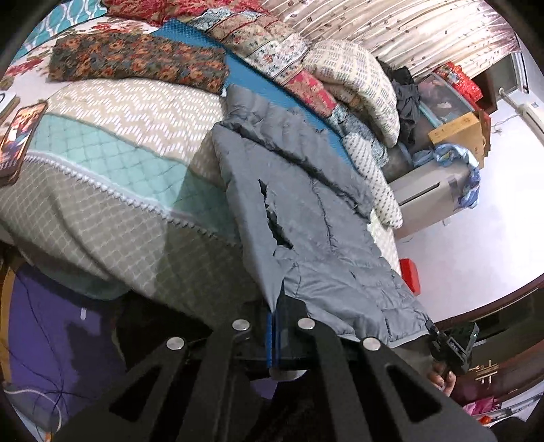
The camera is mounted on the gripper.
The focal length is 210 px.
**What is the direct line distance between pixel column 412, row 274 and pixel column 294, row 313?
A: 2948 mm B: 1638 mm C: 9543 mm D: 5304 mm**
B

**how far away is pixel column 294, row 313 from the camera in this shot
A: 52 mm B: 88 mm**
B

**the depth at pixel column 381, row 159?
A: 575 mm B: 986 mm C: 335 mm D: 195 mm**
B

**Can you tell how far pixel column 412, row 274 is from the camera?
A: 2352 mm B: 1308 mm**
B

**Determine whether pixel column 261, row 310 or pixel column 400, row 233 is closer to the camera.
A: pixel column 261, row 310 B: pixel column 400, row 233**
A

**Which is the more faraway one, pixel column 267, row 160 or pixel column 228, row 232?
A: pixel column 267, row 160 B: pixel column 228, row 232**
A

